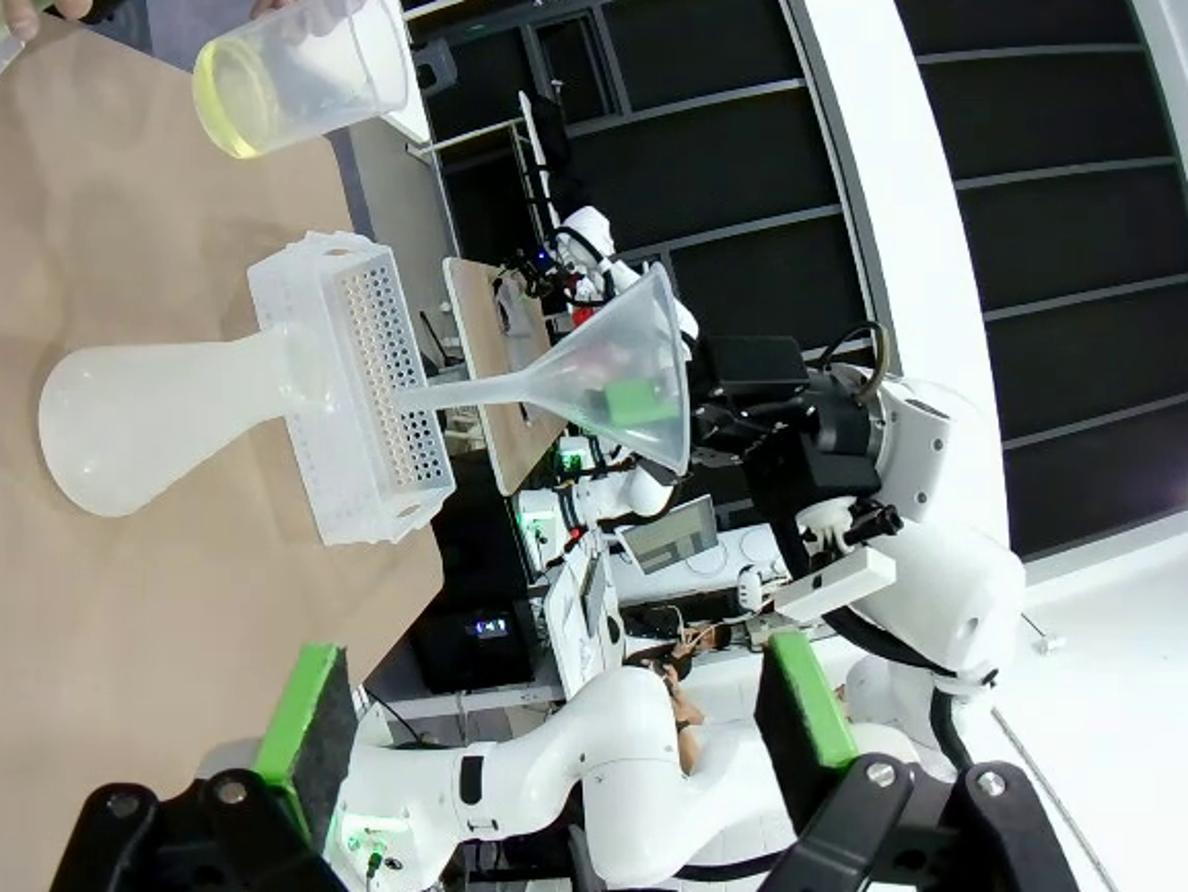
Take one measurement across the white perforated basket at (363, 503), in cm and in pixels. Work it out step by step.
Real span ~ 28.8 cm
Opposite edges: (310, 233), (395, 541)
Span in the image = sqrt((395 - 310)**2 + (541 - 233)**2) = 320 px
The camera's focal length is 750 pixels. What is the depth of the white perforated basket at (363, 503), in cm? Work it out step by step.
Depth = focal length * real span / span in the image = 750 * 28.8 / 320 = 67.5 cm
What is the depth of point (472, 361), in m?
1.77
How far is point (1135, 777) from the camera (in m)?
2.47
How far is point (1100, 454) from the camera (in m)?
4.17
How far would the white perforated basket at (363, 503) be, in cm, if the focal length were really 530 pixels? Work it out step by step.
Depth = focal length * real span / span in the image = 530 * 28.8 / 320 = 47.7 cm
